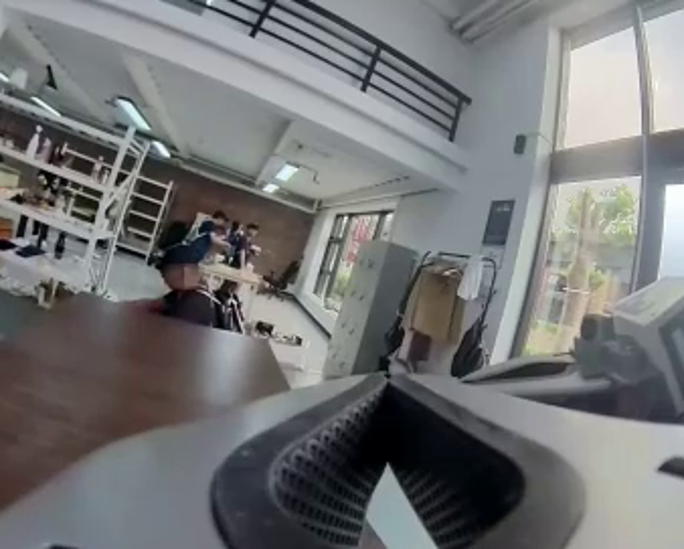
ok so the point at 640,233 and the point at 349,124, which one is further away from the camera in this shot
the point at 349,124
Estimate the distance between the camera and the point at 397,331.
approximately 3.15 m
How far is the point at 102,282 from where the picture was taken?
approximately 2.74 m
